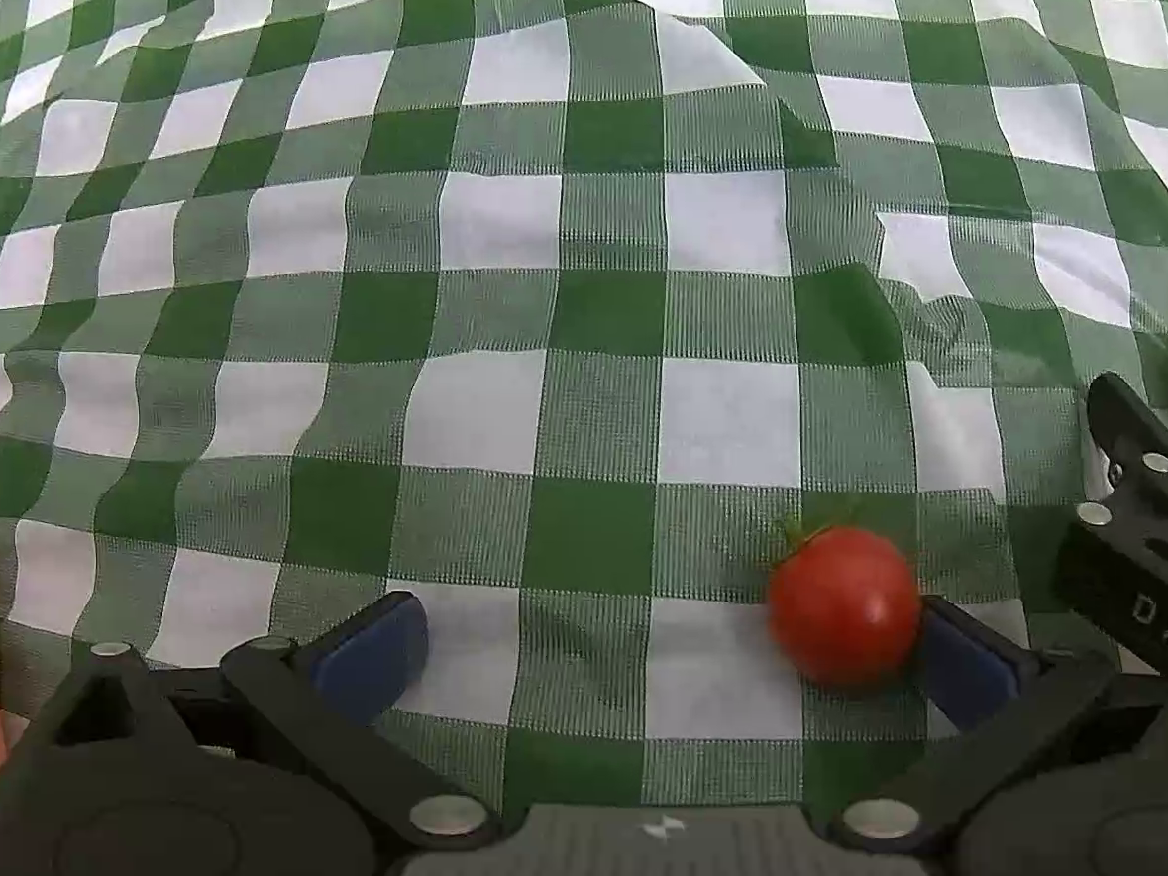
Is the red tomato at pixel 845,599 under 0.07 m wide? Return a boolean.
=> True
When the green checked cloth at pixel 492,187 is the comparison point, does the red tomato at pixel 845,599 sit farther from the camera or closer to it?
=> closer
Image-space vertical direction of the red tomato at pixel 845,599 relative to the green checked cloth at pixel 492,187: up or down?
=> down
I'm trying to figure out the layout here. Is the green checked cloth at pixel 492,187 on the left or the right of the red tomato at pixel 845,599 in the photo?
=> left
